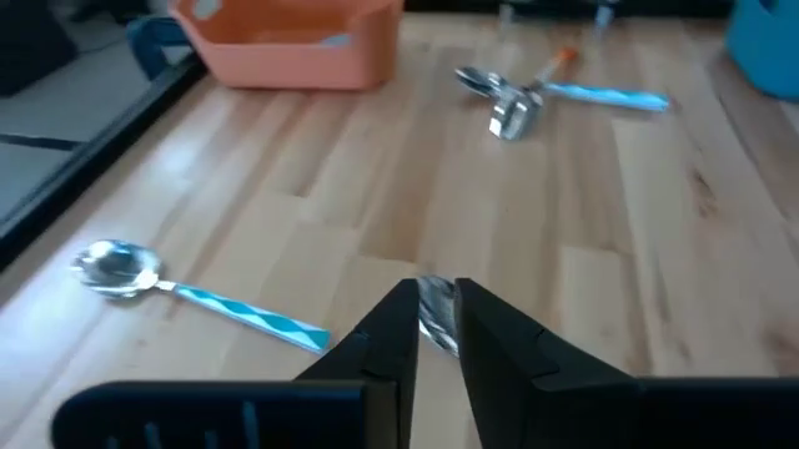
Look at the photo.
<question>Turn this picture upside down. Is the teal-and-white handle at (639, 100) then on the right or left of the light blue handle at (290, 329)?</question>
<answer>left</answer>
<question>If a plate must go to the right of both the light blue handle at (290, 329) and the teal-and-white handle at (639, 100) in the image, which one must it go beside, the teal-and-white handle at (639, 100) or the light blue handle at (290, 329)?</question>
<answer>the teal-and-white handle</answer>
